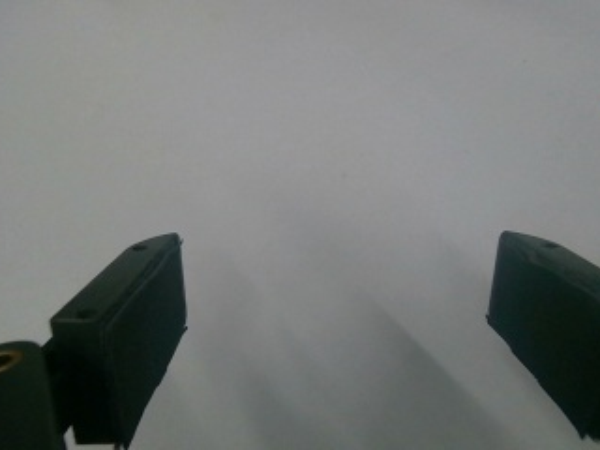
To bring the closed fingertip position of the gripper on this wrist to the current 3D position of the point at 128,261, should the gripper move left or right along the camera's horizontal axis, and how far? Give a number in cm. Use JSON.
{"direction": "left", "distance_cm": 4.4}

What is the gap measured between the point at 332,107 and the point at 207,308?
103mm

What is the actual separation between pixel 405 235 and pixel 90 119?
14.9 cm

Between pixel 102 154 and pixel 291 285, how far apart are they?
10.3 centimetres

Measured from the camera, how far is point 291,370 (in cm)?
12.0

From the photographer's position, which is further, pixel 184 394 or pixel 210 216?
pixel 210 216

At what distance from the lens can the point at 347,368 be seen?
12.0cm

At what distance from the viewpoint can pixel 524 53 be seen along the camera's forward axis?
19.6cm

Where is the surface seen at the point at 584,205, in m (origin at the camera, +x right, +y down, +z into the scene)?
(0.103, -0.007, 0.146)

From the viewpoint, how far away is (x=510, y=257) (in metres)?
0.09

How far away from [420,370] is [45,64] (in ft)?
0.75

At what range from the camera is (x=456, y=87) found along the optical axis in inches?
7.29

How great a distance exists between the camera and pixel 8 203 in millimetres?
161

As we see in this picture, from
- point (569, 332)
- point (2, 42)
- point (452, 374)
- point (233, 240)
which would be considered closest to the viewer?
point (569, 332)

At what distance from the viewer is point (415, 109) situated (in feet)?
0.58

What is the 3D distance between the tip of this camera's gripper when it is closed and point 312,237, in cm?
3.3

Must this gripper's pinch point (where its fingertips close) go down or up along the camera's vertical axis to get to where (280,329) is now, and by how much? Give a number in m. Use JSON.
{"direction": "down", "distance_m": 0.026}

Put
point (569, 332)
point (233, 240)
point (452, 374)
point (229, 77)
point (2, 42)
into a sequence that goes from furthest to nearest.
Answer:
point (2, 42), point (229, 77), point (233, 240), point (452, 374), point (569, 332)

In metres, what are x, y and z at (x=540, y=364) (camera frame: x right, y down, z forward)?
(0.047, 0.028, 0.079)

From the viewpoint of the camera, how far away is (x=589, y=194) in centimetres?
14.9

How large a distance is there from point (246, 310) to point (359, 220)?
5.1cm

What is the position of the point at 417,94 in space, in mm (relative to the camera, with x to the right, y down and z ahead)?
(53, -59, 184)

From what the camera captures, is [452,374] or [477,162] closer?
[452,374]

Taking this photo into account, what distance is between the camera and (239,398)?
117 millimetres

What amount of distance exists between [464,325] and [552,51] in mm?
154

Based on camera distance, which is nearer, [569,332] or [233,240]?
[569,332]

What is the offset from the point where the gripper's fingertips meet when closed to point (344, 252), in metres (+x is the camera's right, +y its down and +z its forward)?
(0.006, 0.003, 0.029)
